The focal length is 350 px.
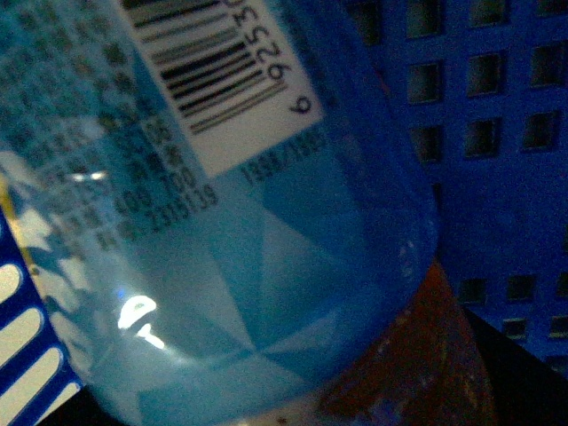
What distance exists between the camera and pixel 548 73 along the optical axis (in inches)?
2.90

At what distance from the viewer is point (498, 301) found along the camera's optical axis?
93 mm

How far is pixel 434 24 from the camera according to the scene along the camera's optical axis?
0.07 metres

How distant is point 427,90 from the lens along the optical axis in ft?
0.25

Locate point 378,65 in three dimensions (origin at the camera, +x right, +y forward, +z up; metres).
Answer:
(0.020, 0.074, 0.032)

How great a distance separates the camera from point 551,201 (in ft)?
0.27

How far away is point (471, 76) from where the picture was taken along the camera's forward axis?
7.4 centimetres

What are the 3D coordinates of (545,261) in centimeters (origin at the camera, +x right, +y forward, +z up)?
(6.6, 8.9, -1.1)

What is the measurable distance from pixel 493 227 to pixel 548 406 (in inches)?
1.59

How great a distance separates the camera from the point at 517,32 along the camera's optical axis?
71 mm

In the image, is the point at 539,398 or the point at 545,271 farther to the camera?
the point at 545,271

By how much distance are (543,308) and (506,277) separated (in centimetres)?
1.6

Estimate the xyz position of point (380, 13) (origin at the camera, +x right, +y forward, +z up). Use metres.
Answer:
(0.019, 0.071, 0.041)

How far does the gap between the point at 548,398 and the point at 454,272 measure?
0.03 meters

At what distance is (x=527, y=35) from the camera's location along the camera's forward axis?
71 mm

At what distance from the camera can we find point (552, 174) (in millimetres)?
81

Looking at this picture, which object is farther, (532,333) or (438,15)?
(532,333)

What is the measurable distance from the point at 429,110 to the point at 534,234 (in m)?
0.04

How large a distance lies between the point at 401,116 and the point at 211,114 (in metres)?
0.04

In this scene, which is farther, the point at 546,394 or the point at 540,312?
the point at 540,312

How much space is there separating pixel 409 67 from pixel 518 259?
5.6cm
